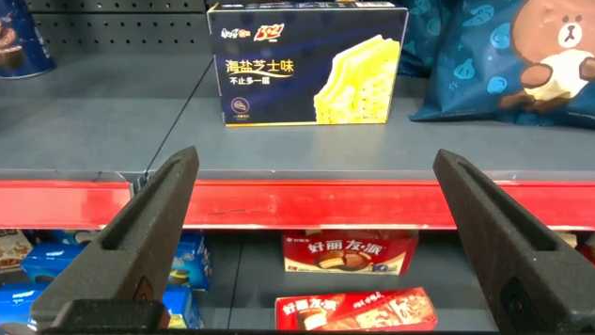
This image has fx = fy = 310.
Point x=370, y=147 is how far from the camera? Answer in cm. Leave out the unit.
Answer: 28.0
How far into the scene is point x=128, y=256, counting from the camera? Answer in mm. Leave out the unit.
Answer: 74
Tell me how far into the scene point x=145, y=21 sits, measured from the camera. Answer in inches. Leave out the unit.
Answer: 17.7
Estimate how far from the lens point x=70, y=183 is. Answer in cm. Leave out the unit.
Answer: 24.6
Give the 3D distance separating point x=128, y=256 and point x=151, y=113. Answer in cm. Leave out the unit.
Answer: 29.3
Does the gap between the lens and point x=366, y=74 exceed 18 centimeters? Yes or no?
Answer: Yes.
